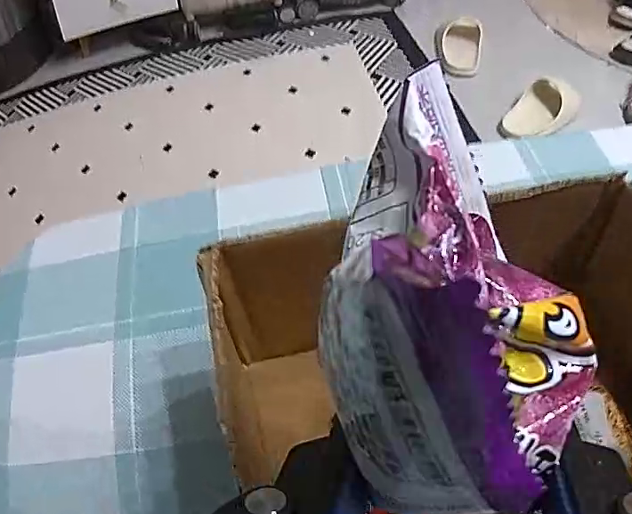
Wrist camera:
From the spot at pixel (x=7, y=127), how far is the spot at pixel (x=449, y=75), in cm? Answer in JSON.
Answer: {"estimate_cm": 118.3}
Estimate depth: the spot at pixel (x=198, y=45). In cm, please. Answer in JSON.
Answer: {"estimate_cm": 142.5}
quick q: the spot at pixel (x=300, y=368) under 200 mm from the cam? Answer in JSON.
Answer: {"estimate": false}
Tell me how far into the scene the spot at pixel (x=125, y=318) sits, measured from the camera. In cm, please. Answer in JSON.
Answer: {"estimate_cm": 34.3}
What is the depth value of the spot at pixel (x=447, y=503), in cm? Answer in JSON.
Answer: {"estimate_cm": 8.6}
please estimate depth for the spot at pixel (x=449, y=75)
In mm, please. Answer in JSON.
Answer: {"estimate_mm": 1256}
